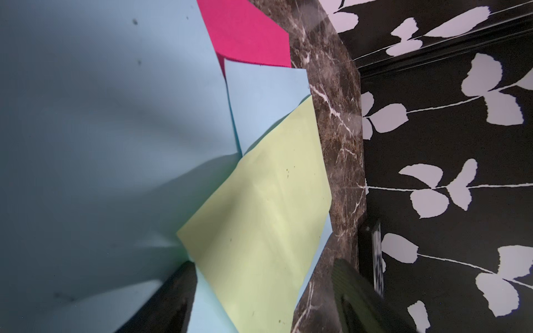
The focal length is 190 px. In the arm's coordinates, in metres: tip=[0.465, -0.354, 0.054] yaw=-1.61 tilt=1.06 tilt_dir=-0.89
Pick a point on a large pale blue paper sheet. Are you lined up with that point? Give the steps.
Large pale blue paper sheet: at (119, 148)
Where the gripper would land if lowered vertically: (222, 255)
Gap right in the picture ≈ -0.056 m
Gap up in the picture ≈ 0.052 m
Picture right, in the arm's axes = (cos(yaw), sin(yaw)) = (cos(-1.61), sin(-1.61)) = (-0.039, -0.999)
Picture up, in the arm's axes = (-sin(yaw), cos(yaw)) = (0.999, -0.039)
Move = gap right · picture right + gap up · picture up = -0.056 · (-0.039, -0.999) + 0.052 · (0.999, -0.039) = (0.054, 0.054) m
Target = tip + move = (0.465, -0.354) + (0.054, 0.054) = (0.519, -0.300) m
Length of the move = √(0.054² + 0.054²) = 0.076 m
Lined up (within 0.02 m)? 0.076 ≥ 0.02, so no
